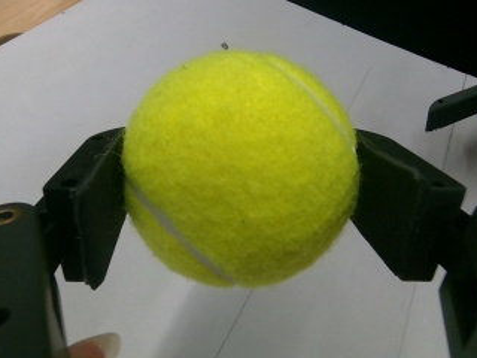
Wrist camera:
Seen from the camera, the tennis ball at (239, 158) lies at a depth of 79 mm.
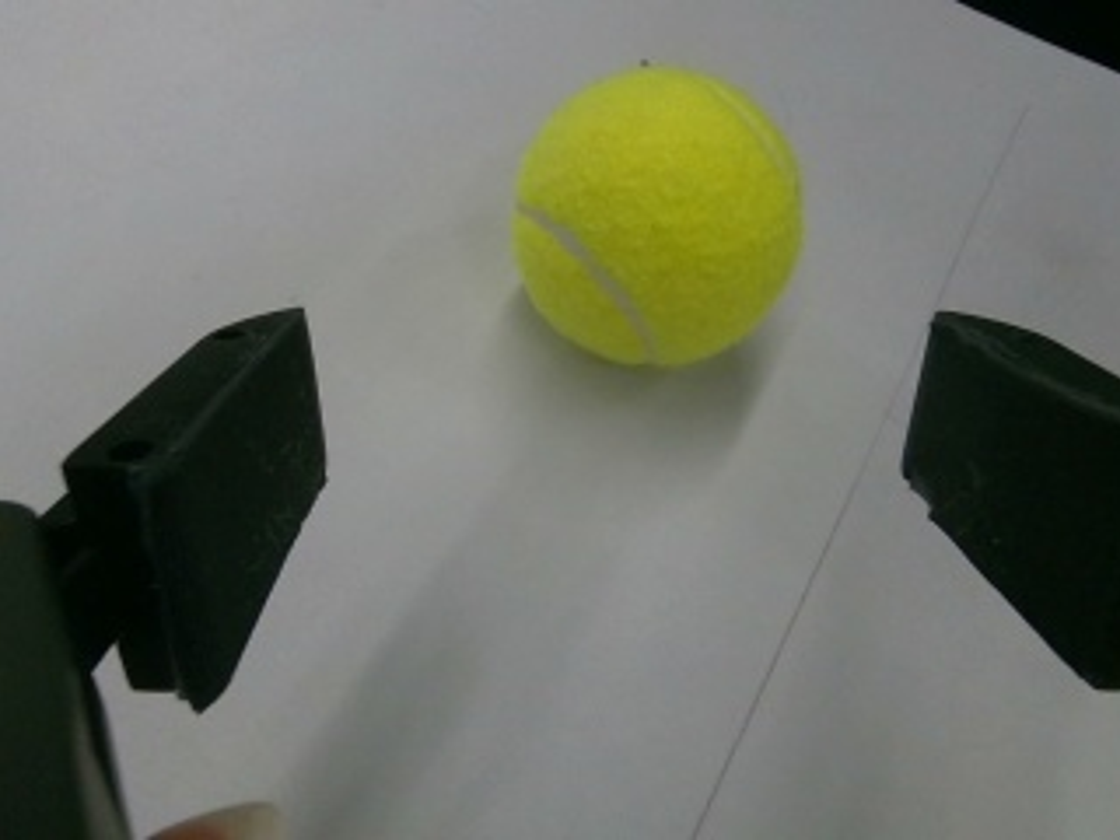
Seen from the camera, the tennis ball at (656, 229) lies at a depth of 146 mm.
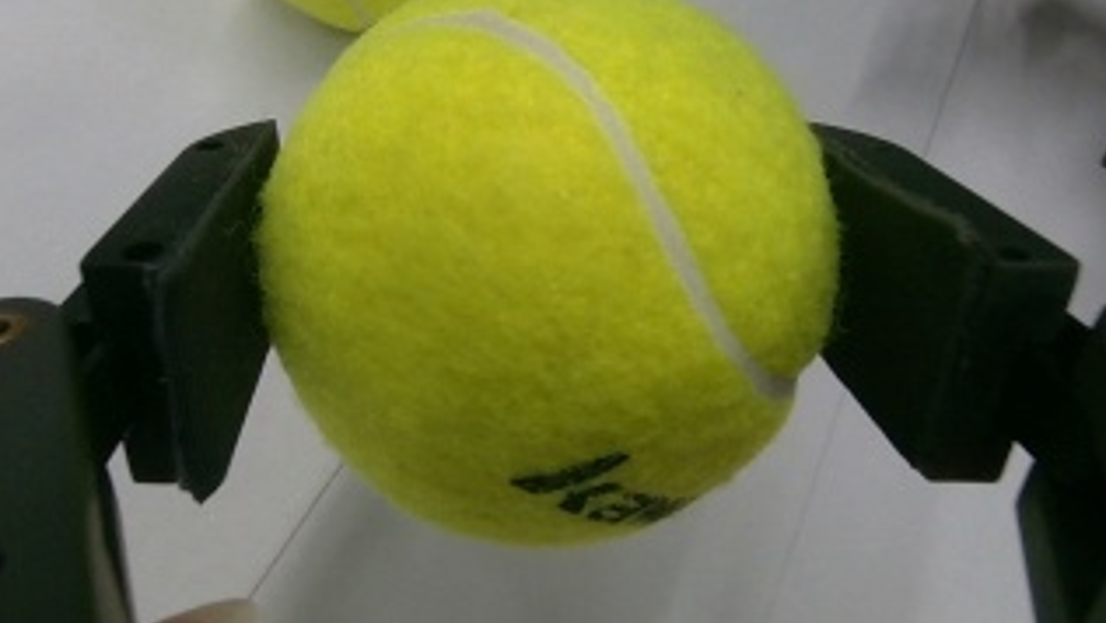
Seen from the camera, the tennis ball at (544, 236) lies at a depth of 72 mm.
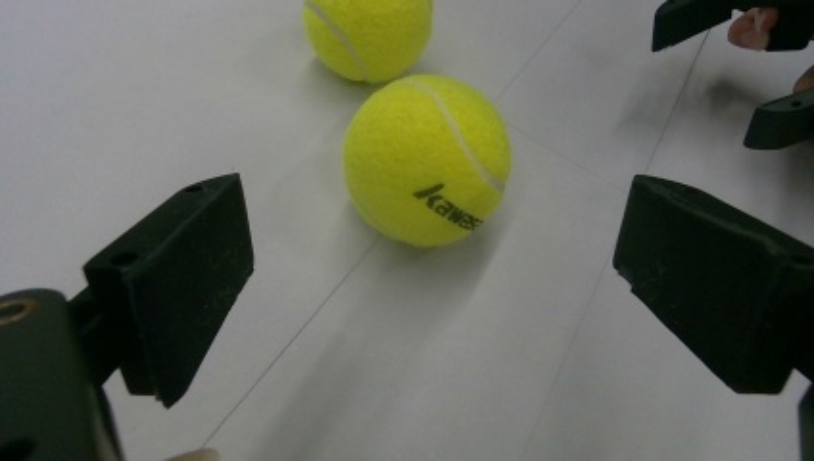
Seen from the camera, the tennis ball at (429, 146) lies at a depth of 137 mm.
